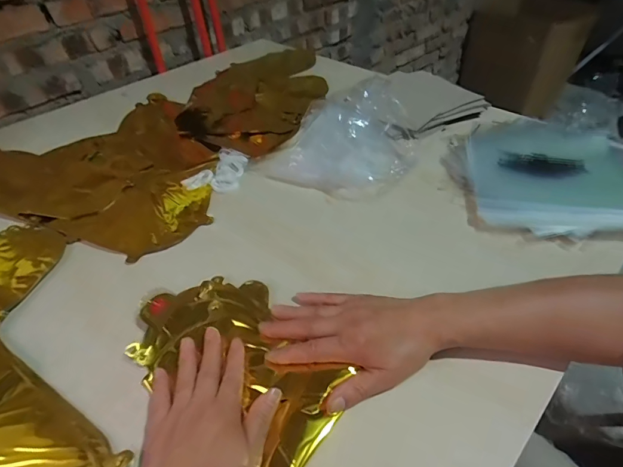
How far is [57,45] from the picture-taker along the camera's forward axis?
850mm

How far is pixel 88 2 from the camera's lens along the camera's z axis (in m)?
0.847

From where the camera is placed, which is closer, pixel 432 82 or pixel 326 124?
pixel 326 124

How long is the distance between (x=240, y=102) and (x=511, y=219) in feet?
2.356

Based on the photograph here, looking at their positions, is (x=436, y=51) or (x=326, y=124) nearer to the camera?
(x=326, y=124)

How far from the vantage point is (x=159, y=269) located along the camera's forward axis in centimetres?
47.1

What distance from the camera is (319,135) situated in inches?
23.65

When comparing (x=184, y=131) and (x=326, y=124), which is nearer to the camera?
(x=326, y=124)

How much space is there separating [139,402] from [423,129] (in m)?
0.575

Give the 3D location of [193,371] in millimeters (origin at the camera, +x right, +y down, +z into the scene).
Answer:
(-110, 129, 355)

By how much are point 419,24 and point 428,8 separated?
0.099 metres

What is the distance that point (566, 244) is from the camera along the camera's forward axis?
1.481ft

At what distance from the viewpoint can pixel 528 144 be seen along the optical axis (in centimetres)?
57.7

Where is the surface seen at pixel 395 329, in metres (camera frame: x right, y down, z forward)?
(0.077, 0.089, 0.344)

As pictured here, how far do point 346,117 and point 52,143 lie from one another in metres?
0.625

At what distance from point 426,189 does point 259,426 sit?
384 mm

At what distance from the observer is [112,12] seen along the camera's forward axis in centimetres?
88.5

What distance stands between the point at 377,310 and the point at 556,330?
0.159 metres

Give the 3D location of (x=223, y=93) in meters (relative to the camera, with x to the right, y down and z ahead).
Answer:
(-0.220, -0.352, 0.951)

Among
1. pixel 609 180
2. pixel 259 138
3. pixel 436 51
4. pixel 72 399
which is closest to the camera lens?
pixel 72 399

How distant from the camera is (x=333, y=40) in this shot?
4.472 feet

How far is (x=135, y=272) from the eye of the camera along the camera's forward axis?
47.0cm

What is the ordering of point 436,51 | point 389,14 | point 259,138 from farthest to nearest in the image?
point 436,51 → point 389,14 → point 259,138
